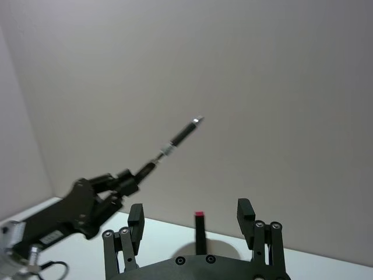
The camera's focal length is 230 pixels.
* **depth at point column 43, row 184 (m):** 0.95
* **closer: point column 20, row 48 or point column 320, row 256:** point column 320, row 256
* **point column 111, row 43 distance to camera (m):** 0.55
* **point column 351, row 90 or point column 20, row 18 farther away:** point column 20, row 18
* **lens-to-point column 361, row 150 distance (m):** 0.38
